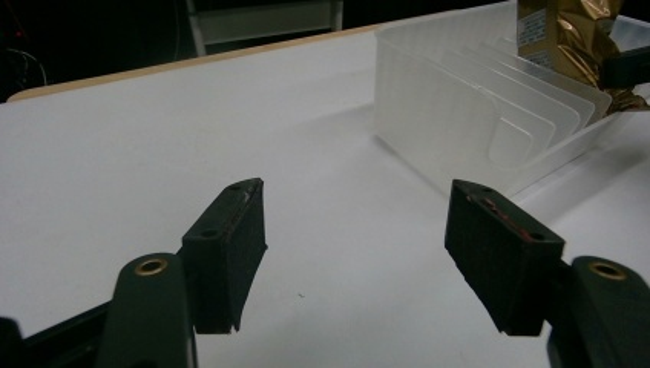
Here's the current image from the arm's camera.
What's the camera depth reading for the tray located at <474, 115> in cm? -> approx. 20.3 cm
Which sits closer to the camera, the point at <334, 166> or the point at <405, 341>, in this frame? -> the point at <405, 341>
